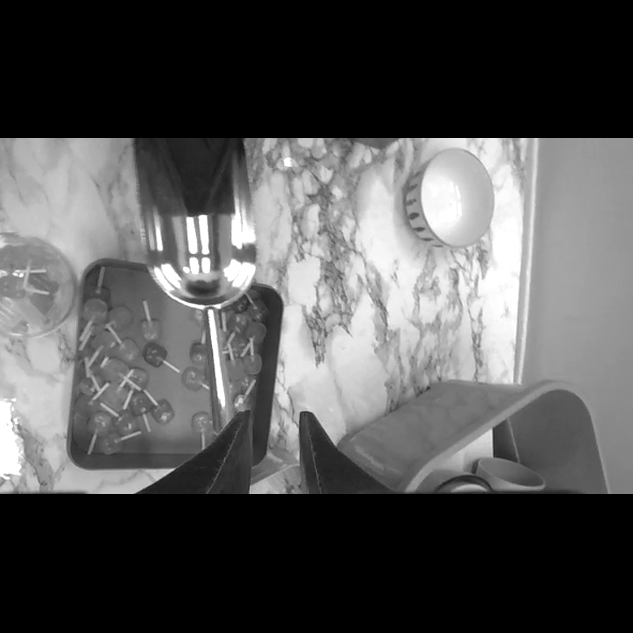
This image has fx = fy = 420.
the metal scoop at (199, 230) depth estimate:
22 cm.
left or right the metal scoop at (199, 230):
Left.
